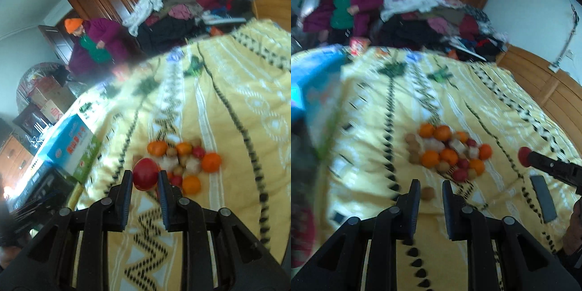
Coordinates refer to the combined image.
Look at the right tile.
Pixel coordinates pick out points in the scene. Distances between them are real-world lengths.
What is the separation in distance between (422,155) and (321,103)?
20.6 centimetres

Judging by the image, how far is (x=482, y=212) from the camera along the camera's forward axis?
0.732ft

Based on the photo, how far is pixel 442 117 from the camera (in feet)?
1.324

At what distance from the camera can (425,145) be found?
1.025 ft

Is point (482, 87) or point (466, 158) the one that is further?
point (482, 87)

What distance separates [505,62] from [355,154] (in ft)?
4.838

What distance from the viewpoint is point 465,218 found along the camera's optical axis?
7.1 centimetres

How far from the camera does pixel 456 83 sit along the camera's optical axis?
68.6 centimetres

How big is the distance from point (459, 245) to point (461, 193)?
10.1cm

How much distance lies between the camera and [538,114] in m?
0.589

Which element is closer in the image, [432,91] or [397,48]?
[432,91]

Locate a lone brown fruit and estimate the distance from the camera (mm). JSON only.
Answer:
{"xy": [428, 193], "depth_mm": 211}

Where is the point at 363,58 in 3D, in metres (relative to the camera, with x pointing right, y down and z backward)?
(-0.402, -0.484, -0.572)

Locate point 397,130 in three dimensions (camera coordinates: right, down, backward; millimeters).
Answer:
(-86, -34, -297)

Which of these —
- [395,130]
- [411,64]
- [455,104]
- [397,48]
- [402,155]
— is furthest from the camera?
[397,48]

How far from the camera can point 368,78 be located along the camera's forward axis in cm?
41.9

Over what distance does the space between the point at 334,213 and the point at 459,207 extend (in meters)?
0.166

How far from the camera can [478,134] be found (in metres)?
0.396
